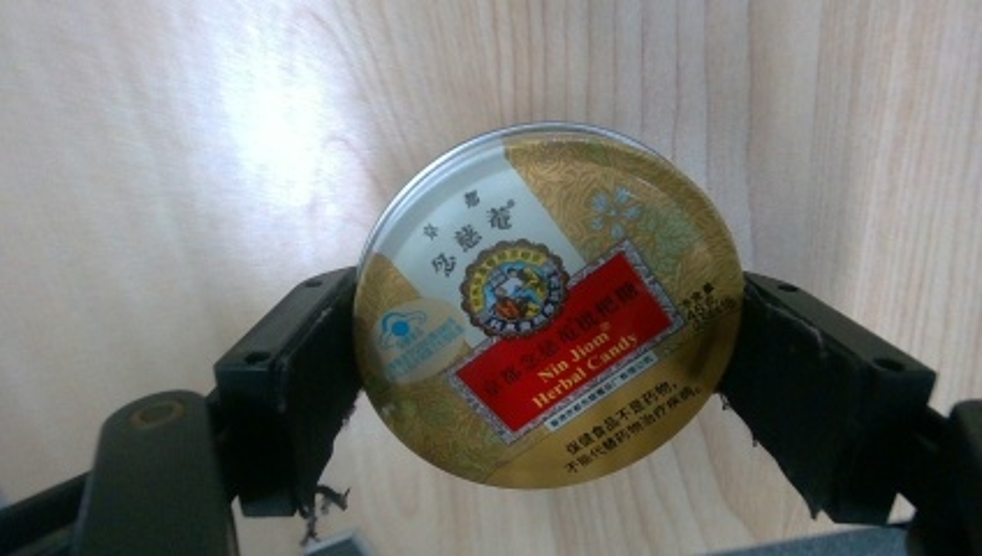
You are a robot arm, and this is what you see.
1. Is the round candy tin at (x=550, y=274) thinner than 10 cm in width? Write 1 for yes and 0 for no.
1
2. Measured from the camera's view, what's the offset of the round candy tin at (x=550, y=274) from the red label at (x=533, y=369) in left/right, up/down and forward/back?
right 0.2 cm, up 1.7 cm, back 0.6 cm
